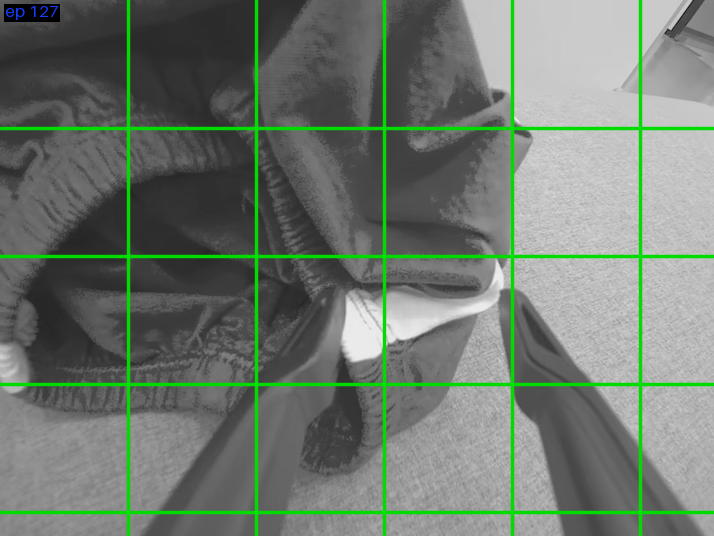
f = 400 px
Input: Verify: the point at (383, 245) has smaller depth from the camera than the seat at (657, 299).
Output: yes
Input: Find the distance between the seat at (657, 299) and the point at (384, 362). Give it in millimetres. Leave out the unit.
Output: 207
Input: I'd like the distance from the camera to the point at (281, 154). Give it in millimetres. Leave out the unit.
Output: 101
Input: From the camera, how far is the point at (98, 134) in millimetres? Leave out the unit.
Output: 103
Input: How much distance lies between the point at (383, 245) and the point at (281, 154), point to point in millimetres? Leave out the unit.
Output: 38
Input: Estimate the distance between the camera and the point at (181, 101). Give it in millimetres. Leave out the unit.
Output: 109
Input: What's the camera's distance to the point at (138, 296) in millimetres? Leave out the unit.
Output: 126
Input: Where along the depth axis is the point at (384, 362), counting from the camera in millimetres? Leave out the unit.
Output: 118
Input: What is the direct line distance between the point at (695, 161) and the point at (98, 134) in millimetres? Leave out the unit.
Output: 511
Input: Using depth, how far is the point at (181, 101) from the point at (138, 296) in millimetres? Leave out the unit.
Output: 58
